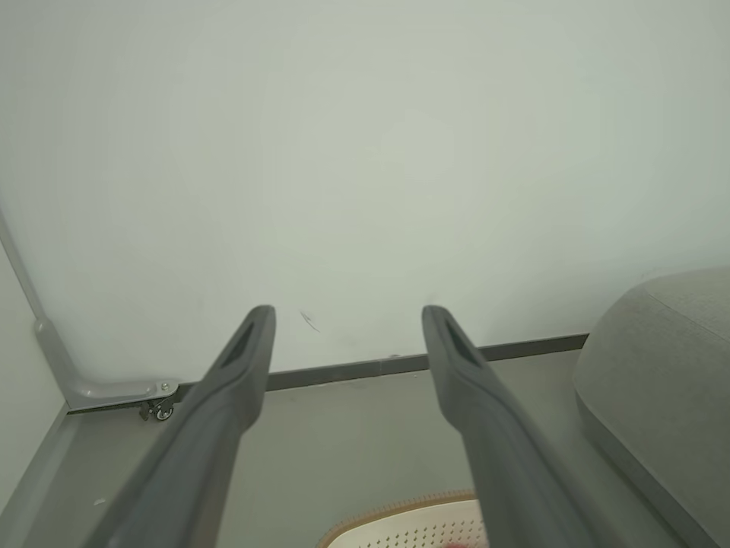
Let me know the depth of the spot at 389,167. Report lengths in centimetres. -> 70.1 cm or so.
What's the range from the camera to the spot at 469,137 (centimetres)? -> Looks like 70.2 cm.
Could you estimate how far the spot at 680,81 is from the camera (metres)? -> 0.718 m.
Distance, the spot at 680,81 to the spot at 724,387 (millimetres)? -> Best guess: 615 mm.
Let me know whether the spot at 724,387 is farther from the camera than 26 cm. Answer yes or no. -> Yes.
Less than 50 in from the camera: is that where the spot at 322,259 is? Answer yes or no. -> Yes.
